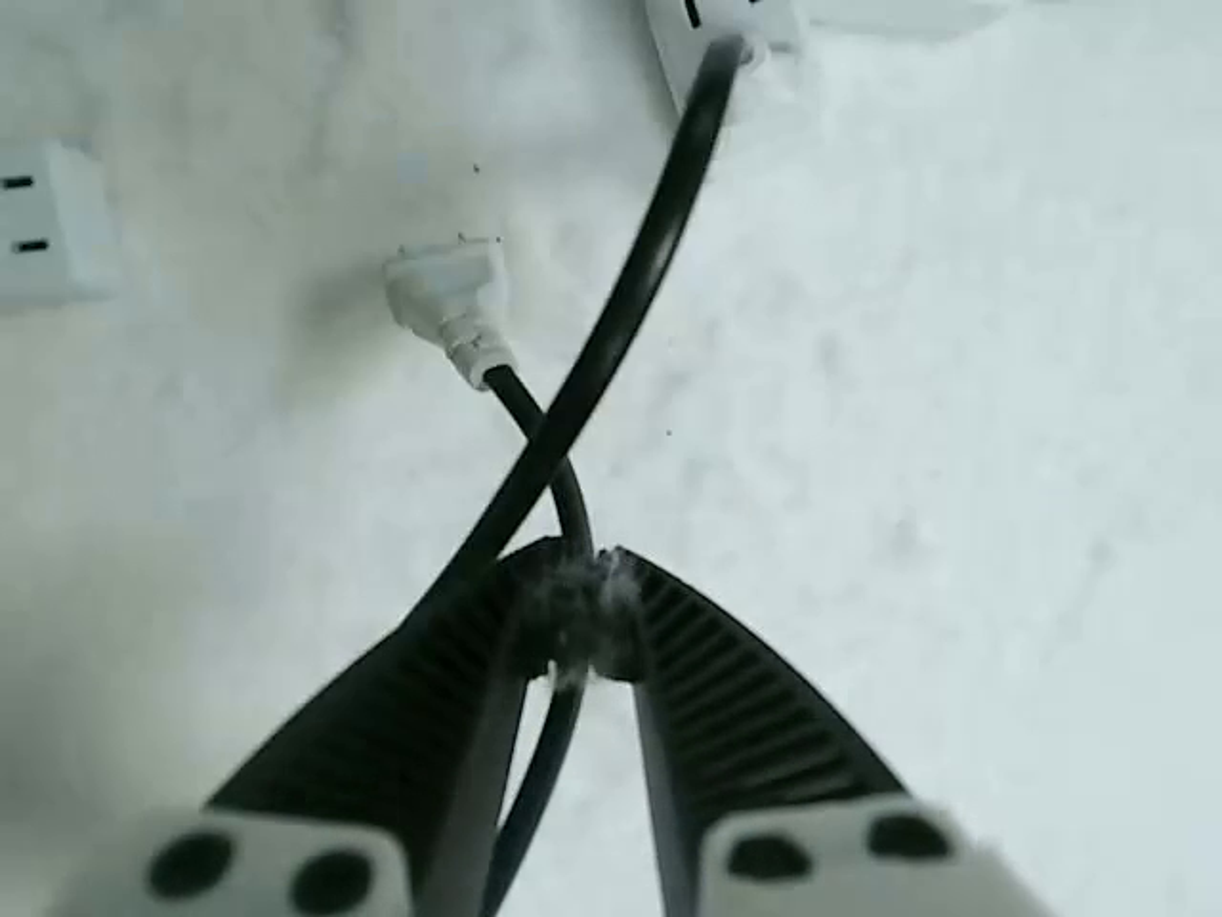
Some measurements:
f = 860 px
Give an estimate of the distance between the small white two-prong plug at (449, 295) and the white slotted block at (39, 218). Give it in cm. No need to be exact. Roughly 8 cm.
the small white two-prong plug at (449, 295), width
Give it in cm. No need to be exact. 2 cm
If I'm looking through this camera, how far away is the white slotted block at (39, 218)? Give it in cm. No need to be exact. About 16 cm.
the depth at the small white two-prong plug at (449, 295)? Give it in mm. I'd estimate 185 mm.
